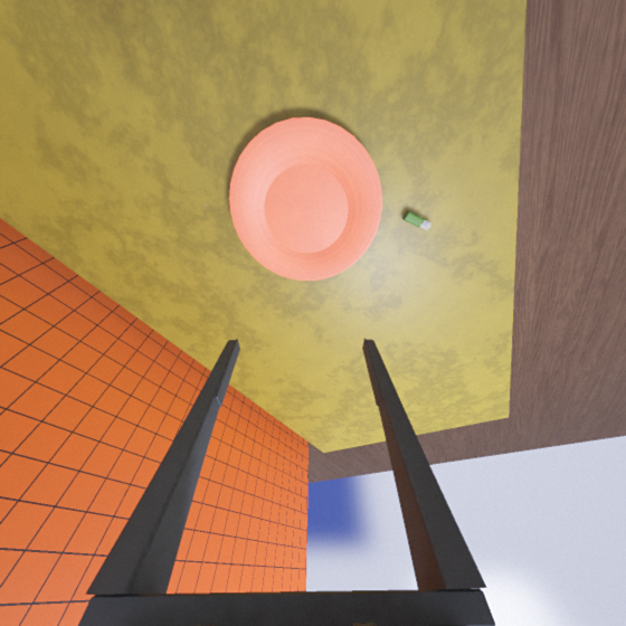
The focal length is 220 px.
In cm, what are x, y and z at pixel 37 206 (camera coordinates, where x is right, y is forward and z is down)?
(-41.9, 34.0, -16.2)

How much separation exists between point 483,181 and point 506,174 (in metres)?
0.030

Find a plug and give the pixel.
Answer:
(416, 220)

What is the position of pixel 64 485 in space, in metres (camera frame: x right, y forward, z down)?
(-0.404, 0.363, 0.281)

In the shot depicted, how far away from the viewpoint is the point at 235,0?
8.63 inches

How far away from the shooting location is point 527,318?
1.594 metres

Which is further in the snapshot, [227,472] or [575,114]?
[575,114]

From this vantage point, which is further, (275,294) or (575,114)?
(575,114)

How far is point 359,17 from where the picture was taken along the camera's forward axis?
0.225 metres

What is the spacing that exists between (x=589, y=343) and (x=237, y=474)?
265.6 centimetres

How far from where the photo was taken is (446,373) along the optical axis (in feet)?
2.006

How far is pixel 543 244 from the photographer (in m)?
1.246

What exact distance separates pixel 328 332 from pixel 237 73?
1.393ft

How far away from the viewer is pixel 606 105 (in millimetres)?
883

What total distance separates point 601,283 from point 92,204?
2403 millimetres

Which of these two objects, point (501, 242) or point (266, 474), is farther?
point (266, 474)

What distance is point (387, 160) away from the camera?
0.302m

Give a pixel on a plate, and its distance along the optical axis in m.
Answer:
(305,199), 0.329 m

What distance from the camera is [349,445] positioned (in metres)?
0.935
